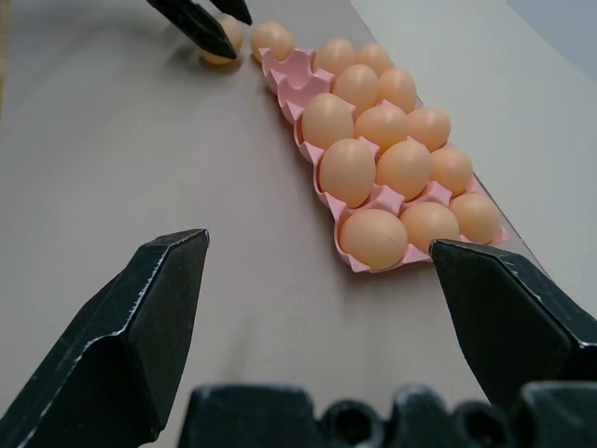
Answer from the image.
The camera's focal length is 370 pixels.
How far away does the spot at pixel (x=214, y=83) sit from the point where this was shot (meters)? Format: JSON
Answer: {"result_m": 0.332}
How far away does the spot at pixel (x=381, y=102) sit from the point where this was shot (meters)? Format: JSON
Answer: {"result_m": 0.328}
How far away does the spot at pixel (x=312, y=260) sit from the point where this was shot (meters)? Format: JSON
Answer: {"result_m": 0.243}
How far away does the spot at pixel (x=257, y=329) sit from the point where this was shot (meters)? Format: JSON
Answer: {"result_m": 0.204}
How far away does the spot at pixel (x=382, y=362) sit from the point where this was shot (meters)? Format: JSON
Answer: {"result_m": 0.210}
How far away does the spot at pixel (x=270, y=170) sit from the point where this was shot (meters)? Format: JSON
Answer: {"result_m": 0.287}
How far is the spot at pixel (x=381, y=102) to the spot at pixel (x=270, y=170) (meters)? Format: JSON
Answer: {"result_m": 0.125}
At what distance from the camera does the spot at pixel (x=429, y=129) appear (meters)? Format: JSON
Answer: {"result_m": 0.306}
